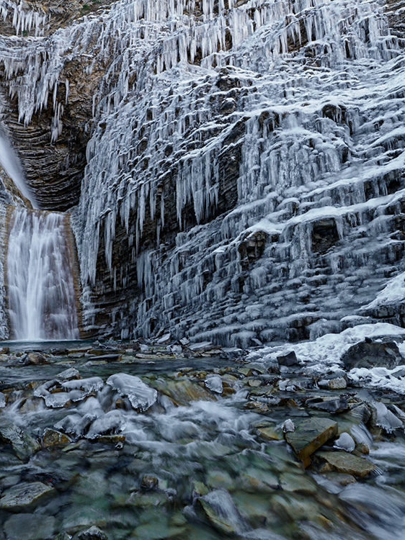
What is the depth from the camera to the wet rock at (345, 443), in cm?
316.6
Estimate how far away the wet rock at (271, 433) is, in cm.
341.6
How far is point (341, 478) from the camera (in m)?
2.697
